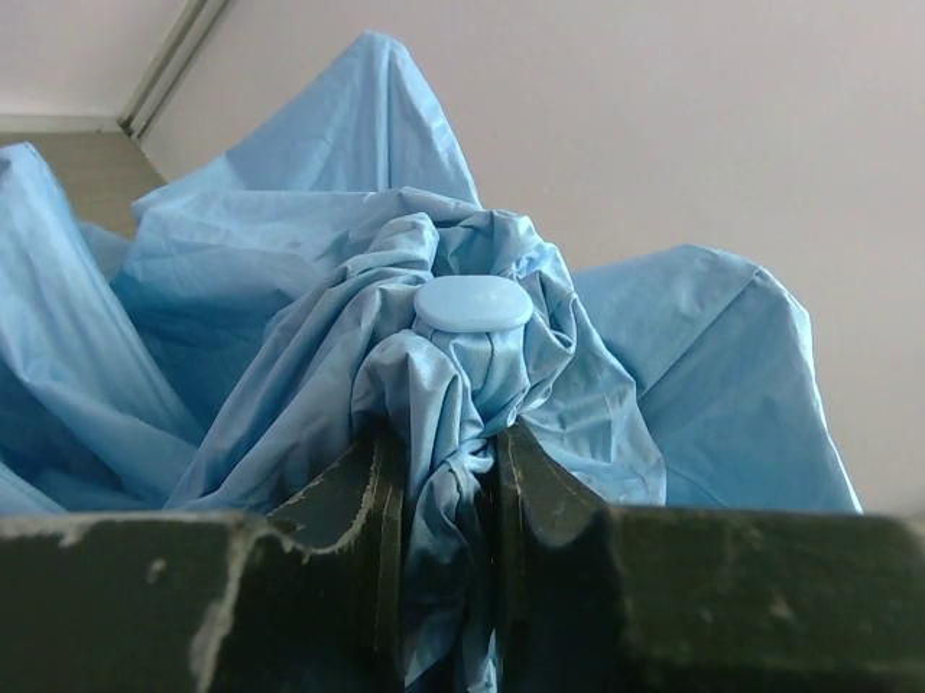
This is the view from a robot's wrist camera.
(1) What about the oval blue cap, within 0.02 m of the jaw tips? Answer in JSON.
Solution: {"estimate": false}
